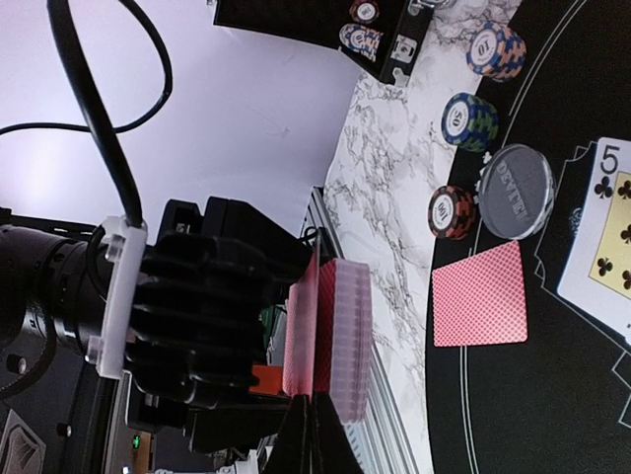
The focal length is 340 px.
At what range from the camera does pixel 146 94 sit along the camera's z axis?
0.522m

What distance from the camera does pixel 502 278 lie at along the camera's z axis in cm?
19.4

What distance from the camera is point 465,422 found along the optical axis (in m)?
0.199

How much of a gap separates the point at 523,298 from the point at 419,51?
0.906 ft

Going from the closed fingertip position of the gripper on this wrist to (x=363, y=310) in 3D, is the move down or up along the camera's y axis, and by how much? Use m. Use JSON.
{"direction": "up", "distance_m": 0.024}

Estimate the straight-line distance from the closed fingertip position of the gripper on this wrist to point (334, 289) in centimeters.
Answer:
4.4

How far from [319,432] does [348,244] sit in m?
0.403

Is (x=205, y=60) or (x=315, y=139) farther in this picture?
(x=315, y=139)

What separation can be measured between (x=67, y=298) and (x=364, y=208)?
36.1 centimetres

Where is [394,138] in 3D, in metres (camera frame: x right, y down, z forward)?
(0.099, -0.108, 0.366)

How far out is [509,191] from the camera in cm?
18.7

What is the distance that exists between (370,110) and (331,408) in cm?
42.8

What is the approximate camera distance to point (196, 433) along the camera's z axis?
4.44 inches

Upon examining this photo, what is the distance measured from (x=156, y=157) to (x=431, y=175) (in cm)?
51.5

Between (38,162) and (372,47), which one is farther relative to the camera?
(38,162)

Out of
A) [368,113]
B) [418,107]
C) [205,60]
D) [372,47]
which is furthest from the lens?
[205,60]

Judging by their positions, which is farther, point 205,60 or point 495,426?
point 205,60

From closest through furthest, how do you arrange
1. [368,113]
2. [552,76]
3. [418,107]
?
[552,76]
[418,107]
[368,113]

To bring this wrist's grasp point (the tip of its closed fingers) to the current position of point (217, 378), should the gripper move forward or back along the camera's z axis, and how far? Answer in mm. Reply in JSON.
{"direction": "back", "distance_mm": 38}

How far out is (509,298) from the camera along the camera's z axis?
0.609 feet

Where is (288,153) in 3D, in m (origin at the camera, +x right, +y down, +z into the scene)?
(-0.036, -0.153, 0.633)

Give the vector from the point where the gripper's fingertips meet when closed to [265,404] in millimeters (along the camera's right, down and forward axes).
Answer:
(-19, 20, 38)

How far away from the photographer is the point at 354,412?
111 mm

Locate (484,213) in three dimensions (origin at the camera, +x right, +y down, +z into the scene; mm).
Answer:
(119, -14, 207)

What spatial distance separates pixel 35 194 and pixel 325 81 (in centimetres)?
66.5

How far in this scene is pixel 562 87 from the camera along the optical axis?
150 millimetres

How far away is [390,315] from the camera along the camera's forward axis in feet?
1.098
